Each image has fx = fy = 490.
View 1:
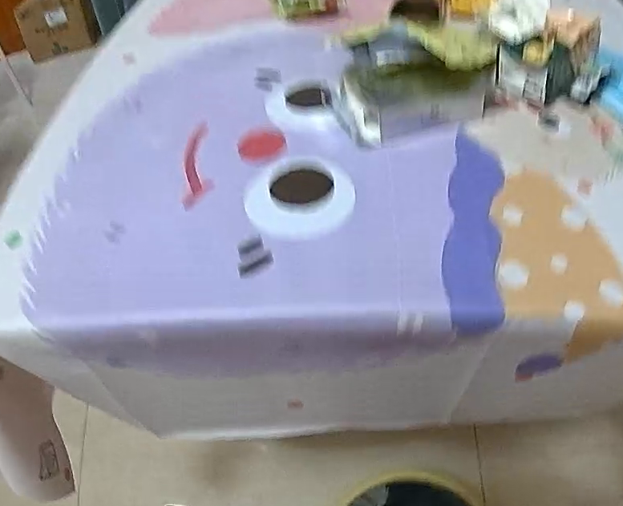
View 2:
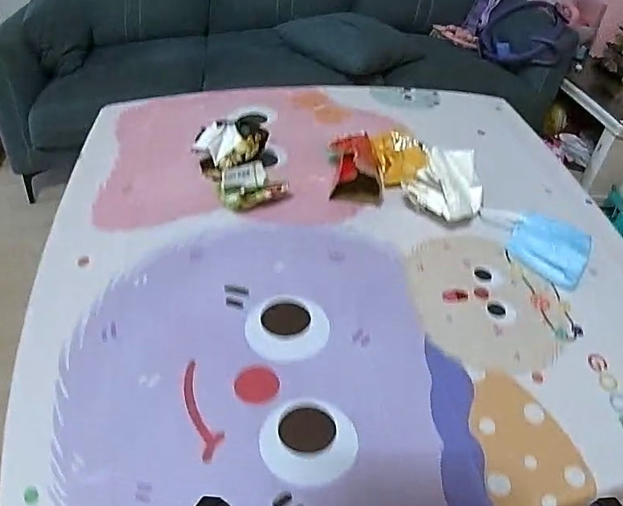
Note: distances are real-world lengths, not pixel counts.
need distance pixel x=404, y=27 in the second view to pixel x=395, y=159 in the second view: That's roughly 1633mm.
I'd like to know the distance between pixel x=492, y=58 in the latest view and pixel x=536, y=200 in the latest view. Around 1413mm.
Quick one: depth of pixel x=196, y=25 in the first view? Maybe 482mm.
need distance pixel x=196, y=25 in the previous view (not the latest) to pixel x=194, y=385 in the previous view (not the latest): It comes to 376mm.
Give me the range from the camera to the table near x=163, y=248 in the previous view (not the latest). Close to 289mm.
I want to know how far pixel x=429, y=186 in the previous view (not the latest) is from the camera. The camera is 307mm from pixel x=429, y=186 in the previous view (not the latest).
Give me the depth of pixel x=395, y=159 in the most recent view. Looks like 559mm.
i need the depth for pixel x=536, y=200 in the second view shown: Estimated at 563mm.
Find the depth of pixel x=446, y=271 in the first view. The depth is 265mm.
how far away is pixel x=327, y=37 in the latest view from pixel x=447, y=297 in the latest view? My estimate is 1290mm.
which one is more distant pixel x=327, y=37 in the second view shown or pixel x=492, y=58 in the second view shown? Looks like pixel x=492, y=58 in the second view shown.
